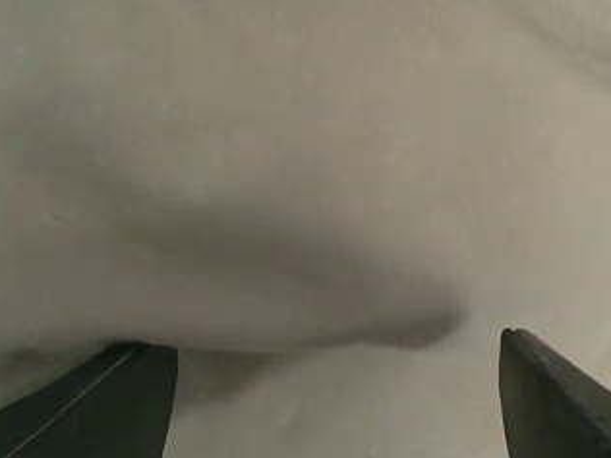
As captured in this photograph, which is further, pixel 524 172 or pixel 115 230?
pixel 524 172

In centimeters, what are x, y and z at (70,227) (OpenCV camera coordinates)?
(-4.2, 0.0, 14.1)

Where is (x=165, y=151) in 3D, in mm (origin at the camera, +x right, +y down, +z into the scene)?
(-25, -14, 138)

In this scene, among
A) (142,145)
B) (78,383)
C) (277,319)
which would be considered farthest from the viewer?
(277,319)

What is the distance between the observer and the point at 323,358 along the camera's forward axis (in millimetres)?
174

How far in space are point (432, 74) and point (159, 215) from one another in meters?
0.062

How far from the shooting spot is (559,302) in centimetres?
18.7

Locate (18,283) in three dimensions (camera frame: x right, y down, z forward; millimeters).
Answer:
(-51, 10, 140)

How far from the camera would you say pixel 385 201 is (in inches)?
6.15

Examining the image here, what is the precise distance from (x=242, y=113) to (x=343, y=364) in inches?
2.62

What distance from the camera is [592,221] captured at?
0.181 meters

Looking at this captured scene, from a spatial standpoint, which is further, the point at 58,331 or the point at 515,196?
the point at 515,196

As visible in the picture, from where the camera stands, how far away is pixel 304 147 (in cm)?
14.7

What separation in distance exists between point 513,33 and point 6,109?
0.325ft

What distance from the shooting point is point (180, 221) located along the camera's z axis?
0.476ft

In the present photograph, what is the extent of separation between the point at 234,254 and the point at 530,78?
74mm

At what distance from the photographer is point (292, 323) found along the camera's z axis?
0.161 m

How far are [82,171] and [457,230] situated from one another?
80mm

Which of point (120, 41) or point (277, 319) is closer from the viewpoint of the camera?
point (120, 41)

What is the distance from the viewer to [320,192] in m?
0.150

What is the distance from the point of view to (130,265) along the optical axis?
0.147m

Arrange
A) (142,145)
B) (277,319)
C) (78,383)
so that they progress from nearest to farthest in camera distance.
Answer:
(78,383)
(142,145)
(277,319)
